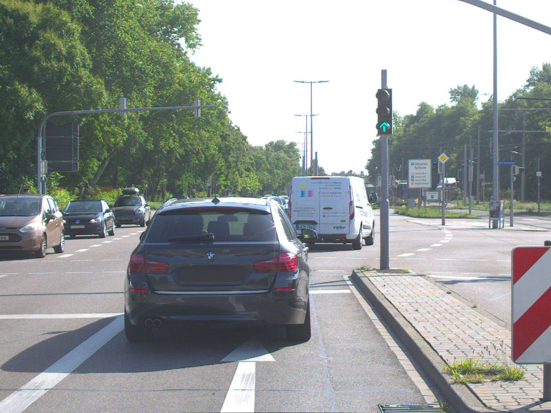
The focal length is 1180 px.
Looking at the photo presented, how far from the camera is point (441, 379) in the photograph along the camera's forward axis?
9.33 m

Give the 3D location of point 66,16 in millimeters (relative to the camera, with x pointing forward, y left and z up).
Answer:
(57978, 10260, 9288)

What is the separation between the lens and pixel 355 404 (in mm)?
8527

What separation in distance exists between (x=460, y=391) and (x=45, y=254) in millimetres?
22239

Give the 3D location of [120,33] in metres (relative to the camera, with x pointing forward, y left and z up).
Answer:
(63.32, 8.36, 9.26)

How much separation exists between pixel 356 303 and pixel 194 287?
5653mm

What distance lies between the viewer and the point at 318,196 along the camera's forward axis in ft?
100

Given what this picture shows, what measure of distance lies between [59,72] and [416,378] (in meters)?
47.9

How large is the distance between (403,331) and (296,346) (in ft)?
5.05

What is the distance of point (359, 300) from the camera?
1642 cm

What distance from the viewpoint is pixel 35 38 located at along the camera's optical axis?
62.5m

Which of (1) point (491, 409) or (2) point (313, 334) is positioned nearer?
(1) point (491, 409)

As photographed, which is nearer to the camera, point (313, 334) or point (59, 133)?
point (313, 334)

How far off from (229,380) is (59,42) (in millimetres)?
48393

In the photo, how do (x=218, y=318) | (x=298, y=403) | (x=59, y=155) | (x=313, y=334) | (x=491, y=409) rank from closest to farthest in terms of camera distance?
(x=491, y=409)
(x=298, y=403)
(x=218, y=318)
(x=313, y=334)
(x=59, y=155)

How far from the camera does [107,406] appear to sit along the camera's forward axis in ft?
27.8

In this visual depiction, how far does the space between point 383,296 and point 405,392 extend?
6.96 meters

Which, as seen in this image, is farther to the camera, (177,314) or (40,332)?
(40,332)

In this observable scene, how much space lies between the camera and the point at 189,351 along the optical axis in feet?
37.3

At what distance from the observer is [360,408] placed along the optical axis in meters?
8.44

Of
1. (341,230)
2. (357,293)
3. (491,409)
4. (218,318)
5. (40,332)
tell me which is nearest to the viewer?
(491,409)

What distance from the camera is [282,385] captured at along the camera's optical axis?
30.7ft

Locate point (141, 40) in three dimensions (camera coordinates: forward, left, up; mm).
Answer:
(64054, 7272, 8983)
